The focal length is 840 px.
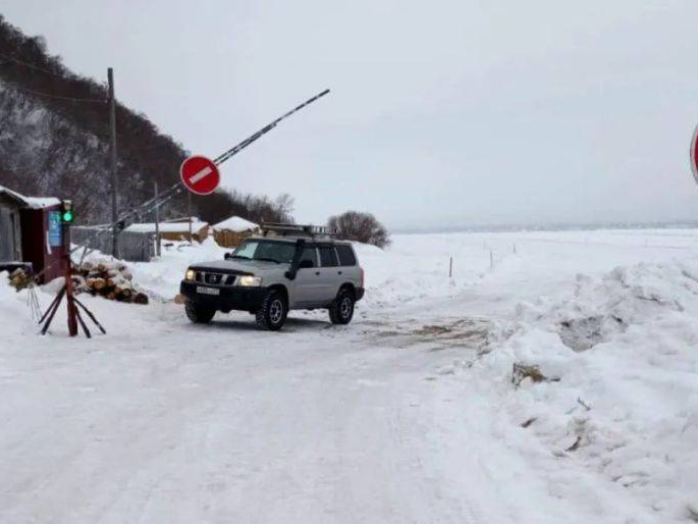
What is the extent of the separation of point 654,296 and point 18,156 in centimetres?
7136

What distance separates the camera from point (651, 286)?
1042cm

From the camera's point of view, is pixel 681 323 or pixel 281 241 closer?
pixel 681 323

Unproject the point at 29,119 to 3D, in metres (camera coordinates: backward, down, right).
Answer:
(-76.23, -13.02, -29.31)

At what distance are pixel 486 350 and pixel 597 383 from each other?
12.3ft

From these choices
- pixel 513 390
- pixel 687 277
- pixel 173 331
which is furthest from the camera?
pixel 173 331

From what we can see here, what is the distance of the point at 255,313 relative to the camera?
16.2 meters

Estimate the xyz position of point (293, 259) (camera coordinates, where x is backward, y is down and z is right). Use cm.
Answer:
(-1707, -5, -113)

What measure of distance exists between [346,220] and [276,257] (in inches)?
2462

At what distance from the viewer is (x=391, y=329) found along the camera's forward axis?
675 inches

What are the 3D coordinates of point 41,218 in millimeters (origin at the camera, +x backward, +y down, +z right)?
(-23587, -1227, -8723)

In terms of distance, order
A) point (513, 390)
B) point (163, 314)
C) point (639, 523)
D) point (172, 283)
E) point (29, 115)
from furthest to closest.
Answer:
point (29, 115) → point (172, 283) → point (163, 314) → point (513, 390) → point (639, 523)

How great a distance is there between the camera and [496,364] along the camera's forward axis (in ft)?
32.4

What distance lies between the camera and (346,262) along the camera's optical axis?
1875cm

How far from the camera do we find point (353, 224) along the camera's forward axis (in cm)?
7895

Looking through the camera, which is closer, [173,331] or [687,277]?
[687,277]

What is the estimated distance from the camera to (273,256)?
17373 mm

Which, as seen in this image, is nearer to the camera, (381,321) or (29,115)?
(381,321)

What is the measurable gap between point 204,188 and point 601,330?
951 cm

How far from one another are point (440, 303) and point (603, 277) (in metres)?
12.0

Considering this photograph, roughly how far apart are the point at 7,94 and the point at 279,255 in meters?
66.5

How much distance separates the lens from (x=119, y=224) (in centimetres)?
2276

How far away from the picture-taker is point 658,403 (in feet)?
22.6
